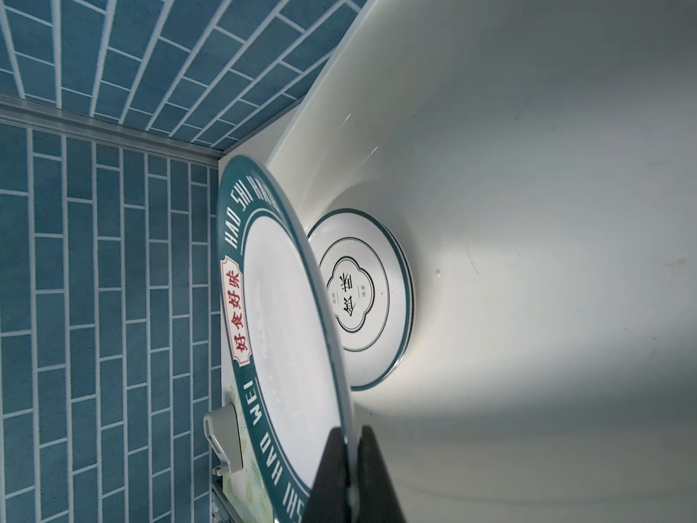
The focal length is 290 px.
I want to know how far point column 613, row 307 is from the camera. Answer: ~0.181 m
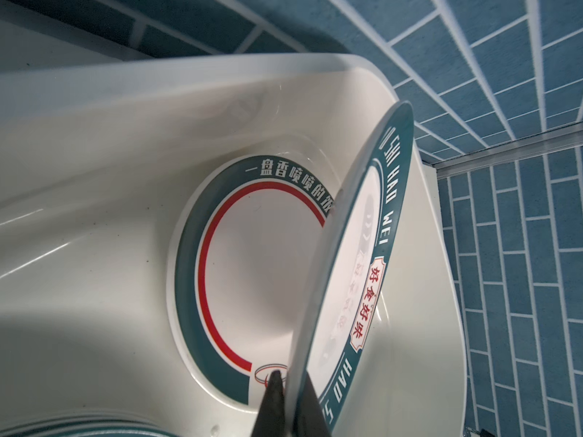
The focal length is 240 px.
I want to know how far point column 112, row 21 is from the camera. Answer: ~0.154 m
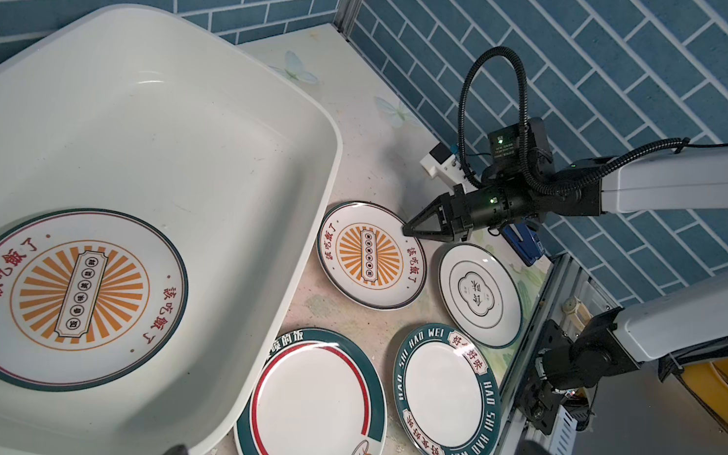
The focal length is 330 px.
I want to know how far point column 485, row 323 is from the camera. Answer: ~0.560 m
